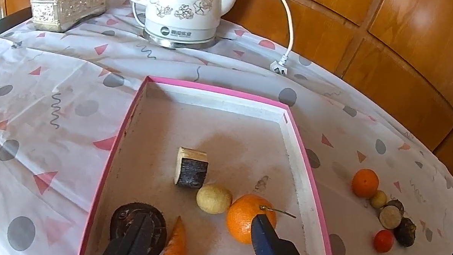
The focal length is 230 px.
> If a pan meant to centre the tissue box at (x=64, y=4) went the wrong way, which edge of the view would the tissue box at (x=64, y=4) drift toward, left or right?
left
> If you had to point to where the tissue box at (x=64, y=4) isn't, would you point right or left of centre?
right
> A time-of-flight sensor at the camera times light round trips. Which gives the shorter round trip: the white electric kettle or the orange at (x=245, y=208)?
the orange
> If the camera fired its flash, would the small yellow-brown fruit at (x=213, y=198) catch less of that light than the white electric kettle?
no
